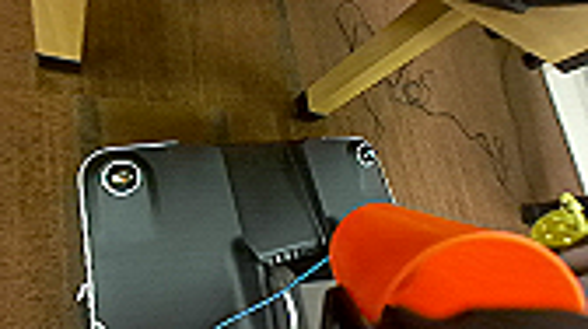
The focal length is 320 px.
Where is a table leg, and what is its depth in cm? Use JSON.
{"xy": [428, 22], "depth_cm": 72.0}
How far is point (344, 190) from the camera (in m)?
0.721
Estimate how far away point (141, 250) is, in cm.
46.7
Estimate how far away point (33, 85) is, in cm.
69.1
